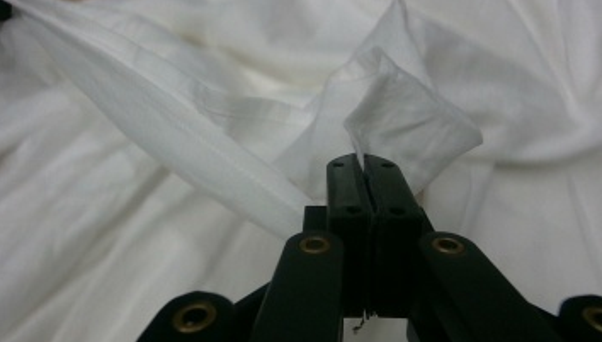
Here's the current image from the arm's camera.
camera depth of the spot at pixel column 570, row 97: 19.3 centimeters.
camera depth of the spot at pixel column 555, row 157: 17.2 centimeters.
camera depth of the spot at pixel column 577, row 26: 22.2 centimeters.
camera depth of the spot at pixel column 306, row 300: 5.8 centimeters.
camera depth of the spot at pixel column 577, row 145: 17.2 centimeters.
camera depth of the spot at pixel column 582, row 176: 16.7 centimeters.
